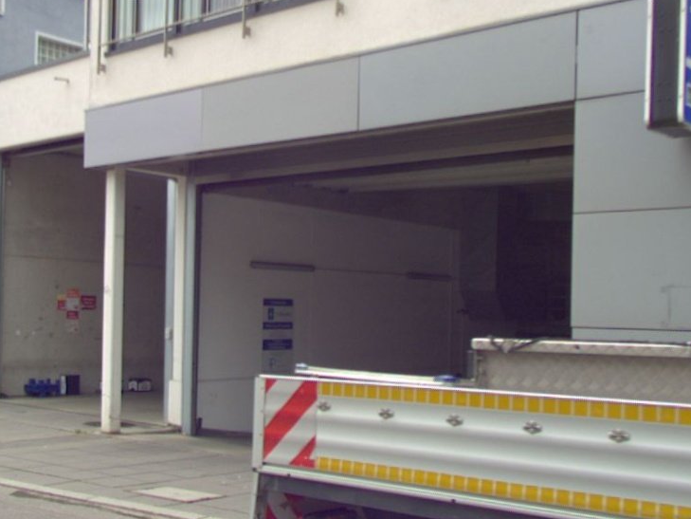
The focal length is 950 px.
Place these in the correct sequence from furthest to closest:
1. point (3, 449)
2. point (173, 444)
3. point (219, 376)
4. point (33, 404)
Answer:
1. point (33, 404)
2. point (219, 376)
3. point (173, 444)
4. point (3, 449)

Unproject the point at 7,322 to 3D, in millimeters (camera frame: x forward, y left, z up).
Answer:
(17252, 6437, -1153)

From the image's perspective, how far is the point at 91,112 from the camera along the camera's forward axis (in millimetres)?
15114

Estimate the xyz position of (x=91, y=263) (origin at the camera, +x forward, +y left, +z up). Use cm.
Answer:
(1890, 523, -7)

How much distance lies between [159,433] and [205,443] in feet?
2.88

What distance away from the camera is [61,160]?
1843 cm

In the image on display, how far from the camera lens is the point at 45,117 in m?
15.9

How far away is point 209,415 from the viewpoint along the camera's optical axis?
14.0 m

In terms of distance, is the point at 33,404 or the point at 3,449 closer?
the point at 3,449

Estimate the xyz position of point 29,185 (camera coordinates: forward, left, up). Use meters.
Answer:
(17.79, 6.14, 1.40)

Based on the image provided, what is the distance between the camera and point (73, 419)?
14.4 m

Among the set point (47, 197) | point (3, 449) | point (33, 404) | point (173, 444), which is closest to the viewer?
point (3, 449)

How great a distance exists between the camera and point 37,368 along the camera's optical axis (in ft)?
58.4

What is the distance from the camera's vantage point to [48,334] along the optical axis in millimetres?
18051

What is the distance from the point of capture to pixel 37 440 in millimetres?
12060

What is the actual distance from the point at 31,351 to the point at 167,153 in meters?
7.76

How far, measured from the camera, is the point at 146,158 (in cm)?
1190

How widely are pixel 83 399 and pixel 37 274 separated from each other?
8.43 ft

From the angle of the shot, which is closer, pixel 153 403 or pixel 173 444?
pixel 173 444

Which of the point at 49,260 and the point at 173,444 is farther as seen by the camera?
the point at 49,260

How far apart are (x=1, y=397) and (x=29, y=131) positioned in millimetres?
4843

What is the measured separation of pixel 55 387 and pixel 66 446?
643 centimetres

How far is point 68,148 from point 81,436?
5.70 meters
